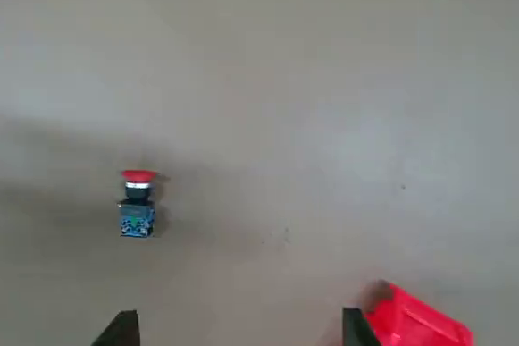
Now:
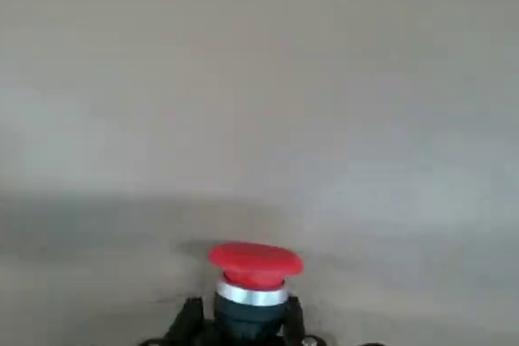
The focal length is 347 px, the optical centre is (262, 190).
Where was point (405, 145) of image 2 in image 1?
[275, 123]
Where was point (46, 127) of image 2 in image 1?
[119, 96]
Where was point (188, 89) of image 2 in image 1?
[183, 87]
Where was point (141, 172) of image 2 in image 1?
[159, 121]
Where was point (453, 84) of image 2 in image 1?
[300, 98]
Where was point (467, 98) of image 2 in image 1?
[306, 105]
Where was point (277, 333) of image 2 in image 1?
moved
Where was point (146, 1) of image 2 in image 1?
[168, 43]
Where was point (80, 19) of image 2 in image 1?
[138, 48]
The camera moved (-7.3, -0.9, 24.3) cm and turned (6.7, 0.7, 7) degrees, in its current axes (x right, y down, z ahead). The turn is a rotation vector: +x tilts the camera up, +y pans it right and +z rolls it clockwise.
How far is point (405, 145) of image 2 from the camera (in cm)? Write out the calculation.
In image 1: (275, 123)
Lens distortion: small
With the camera's turn undone = (275, 123) rotated by (-6.7, -0.7, -7) degrees = (265, 163)
Shift in x = 265 - 405 = -140 px
Pixels from centre = 265 - 262 = 3 px
Depth = (focal length * move right - pixels from centre * move ahead) / shift = (347 * (-7.3) - 3 * 24.3) / (-140) = (-2533.1 - 72.9) / (-140) = -2606 / (-140) = 18.6 cm
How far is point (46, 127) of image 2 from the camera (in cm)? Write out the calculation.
In image 1: (119, 96)
Lens distortion: small
With the camera's turn undone = (119, 96) rotated by (-6.7, -0.7, -7) degrees = (109, 156)
Shift in x = 109 - 46 = 63 px
Pixels from centre = 109 - 262 = -153 px
Depth = (focal length * move right - pixels from centre * move ahead) / shift = (347 * (-7.3) - (-153) * 24.3) / 63 = (-2533.1 - (-3717.9)) / 63 = 1184.8 / 63 = 18.8 cm
